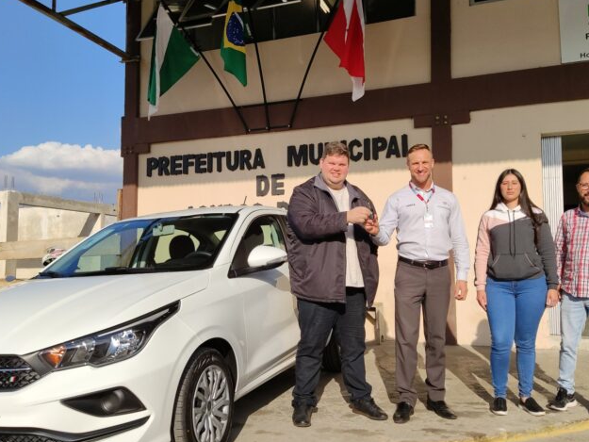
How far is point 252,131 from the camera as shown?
9.19 m

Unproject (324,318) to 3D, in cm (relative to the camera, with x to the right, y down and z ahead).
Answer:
(22, 71, 413)

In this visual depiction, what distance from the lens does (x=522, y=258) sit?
430 cm

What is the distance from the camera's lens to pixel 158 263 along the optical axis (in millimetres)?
4133

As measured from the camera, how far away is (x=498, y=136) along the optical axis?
7.66 meters

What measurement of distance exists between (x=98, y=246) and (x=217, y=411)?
184 centimetres

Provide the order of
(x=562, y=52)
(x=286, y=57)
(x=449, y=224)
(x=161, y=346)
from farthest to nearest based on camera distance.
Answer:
1. (x=286, y=57)
2. (x=562, y=52)
3. (x=449, y=224)
4. (x=161, y=346)

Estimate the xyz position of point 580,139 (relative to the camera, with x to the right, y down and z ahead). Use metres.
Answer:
(4.23, -1.20, 8.38)

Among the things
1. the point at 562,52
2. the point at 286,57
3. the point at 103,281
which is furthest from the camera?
the point at 286,57

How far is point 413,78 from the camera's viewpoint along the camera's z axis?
8169 millimetres

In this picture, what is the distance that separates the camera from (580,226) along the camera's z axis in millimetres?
4471

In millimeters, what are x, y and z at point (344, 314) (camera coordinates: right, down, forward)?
(377, 707, 4274)

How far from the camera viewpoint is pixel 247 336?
397 centimetres

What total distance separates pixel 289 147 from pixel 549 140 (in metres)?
3.74

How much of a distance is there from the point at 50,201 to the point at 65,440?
1172 centimetres

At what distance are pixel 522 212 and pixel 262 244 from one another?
2083mm

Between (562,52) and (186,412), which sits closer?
(186,412)

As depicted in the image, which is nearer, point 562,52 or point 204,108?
point 562,52

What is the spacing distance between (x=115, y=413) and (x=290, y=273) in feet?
5.52

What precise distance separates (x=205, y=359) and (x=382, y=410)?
1.71 meters

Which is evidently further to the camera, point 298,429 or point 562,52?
point 562,52

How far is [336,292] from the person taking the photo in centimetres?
406

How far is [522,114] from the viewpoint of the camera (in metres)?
7.56
